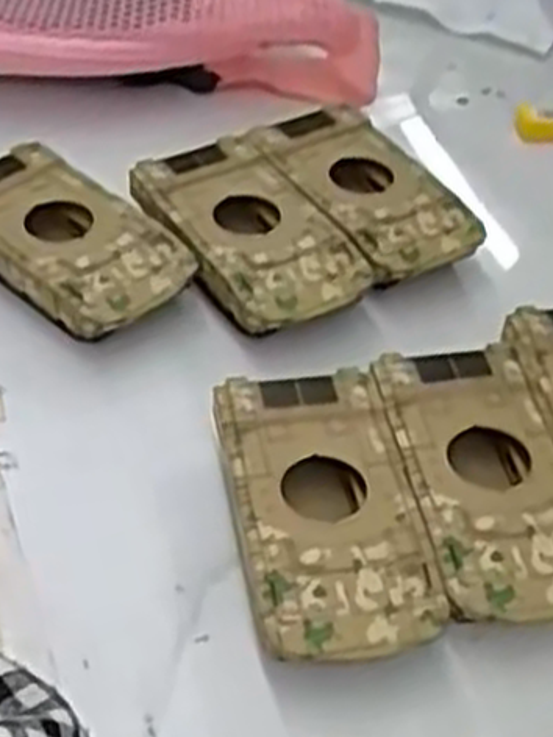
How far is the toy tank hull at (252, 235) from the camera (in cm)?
43.1
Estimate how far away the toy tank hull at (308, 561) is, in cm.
34.0
